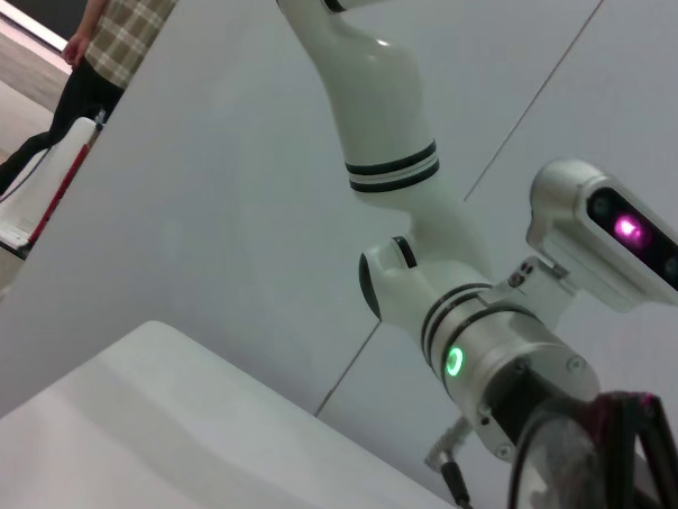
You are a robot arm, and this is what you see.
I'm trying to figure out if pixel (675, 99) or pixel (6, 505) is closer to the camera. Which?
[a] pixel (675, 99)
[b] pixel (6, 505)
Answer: b
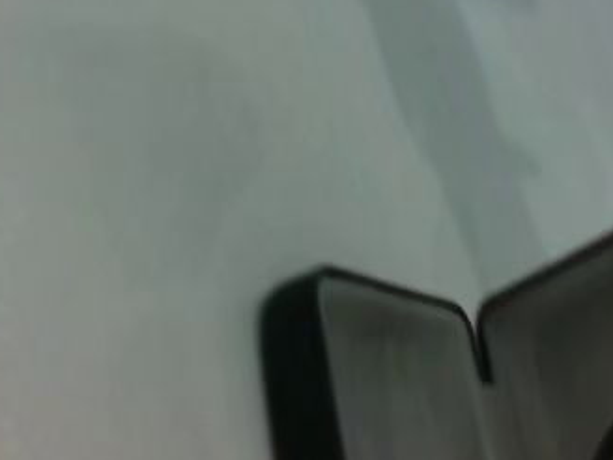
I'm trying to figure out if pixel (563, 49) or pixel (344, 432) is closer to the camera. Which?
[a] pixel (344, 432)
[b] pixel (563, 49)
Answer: a
